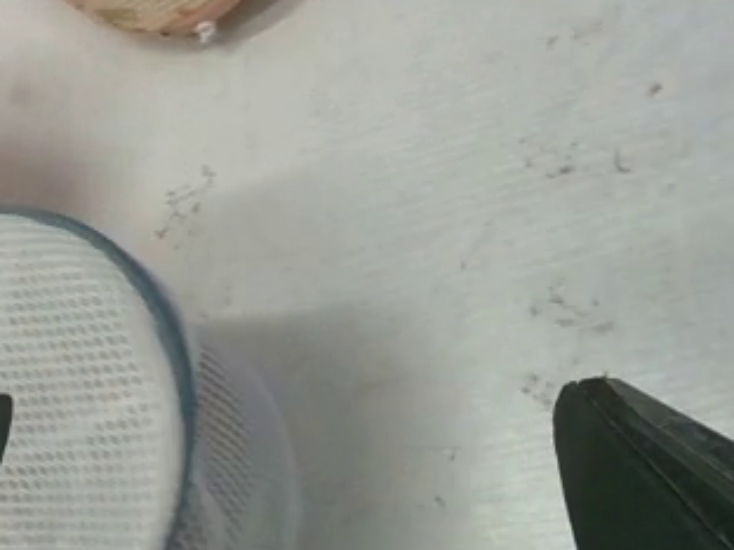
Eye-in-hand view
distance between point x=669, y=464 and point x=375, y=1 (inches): 14
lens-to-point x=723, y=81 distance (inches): 14
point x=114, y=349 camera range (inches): 11
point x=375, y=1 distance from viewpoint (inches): 17
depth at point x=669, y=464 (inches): 4
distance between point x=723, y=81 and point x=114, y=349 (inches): 9
